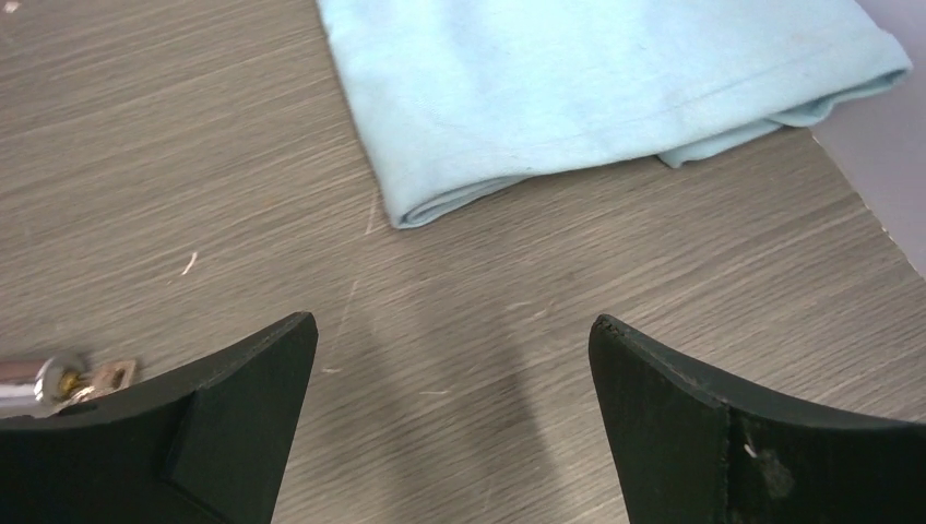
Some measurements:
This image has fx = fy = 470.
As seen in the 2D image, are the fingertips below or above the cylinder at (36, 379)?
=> above
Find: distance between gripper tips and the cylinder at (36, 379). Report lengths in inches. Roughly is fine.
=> approx. 7in
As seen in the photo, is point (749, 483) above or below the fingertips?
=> below
